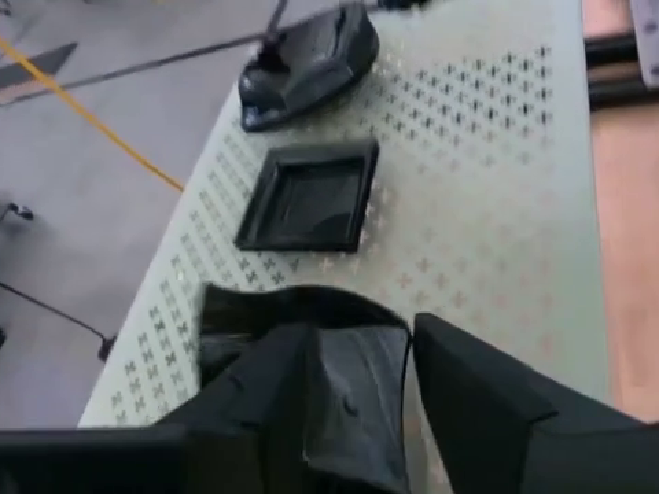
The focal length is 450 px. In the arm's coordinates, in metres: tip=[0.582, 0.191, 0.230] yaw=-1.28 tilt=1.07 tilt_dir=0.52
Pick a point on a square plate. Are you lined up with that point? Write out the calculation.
Square plate: at (312, 199)
Going straight down, the gripper lands at: (356, 328)
Error right in the picture ~ -0.033 m
Error up in the picture ~ 0.103 m
Picture right, in the arm's axes = (cos(yaw), sin(yaw)) = (cos(-1.28), sin(-1.28)) = (0.287, -0.958)
Picture up, in the arm's axes = (-sin(yaw), cos(yaw)) = (0.958, 0.287)
Move = error right * picture right + error up * picture up = -0.033 * (0.287, -0.958) + 0.103 * (0.958, 0.287) = (0.089, 0.061) m
Target = tip + move = (0.582, 0.191) + (0.089, 0.061) = (0.671, 0.252) m
Length of the move = sqrt(0.089**2 + 0.061**2) = 0.108 m
Lined up (within 0.02 m)? 0.108 >= 0.02, so no
